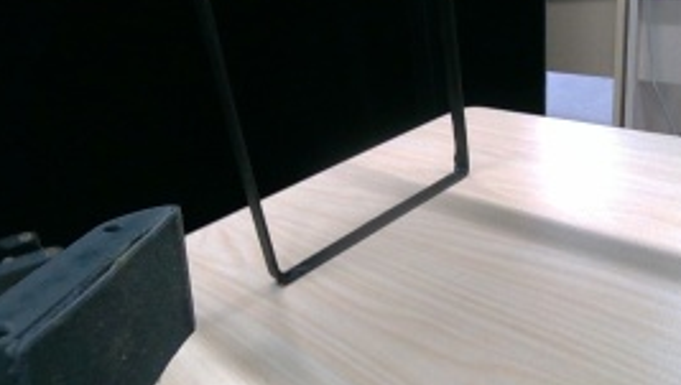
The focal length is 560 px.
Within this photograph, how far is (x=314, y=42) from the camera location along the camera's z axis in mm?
1135

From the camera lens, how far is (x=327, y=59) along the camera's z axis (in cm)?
115.9

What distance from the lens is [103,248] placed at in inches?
3.15

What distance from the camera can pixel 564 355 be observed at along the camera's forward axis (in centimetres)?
26.7

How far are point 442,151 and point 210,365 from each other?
308 mm

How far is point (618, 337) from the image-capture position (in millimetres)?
270

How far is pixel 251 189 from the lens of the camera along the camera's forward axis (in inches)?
13.55

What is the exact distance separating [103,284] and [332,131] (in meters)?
1.158

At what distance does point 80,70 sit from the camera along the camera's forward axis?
3.273 ft

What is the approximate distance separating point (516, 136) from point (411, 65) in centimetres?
77.2

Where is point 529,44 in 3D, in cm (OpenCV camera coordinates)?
(51.0, -40.0, 144.4)

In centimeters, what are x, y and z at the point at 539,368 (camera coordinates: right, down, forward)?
(9.7, 8.6, 26.2)

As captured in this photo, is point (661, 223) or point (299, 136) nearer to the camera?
point (661, 223)

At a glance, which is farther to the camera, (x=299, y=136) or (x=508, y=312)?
(x=299, y=136)

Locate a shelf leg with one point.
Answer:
[246, 187]

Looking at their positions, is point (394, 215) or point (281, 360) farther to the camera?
point (394, 215)

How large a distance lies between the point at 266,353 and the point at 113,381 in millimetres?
246

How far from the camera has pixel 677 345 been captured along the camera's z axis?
25.7cm
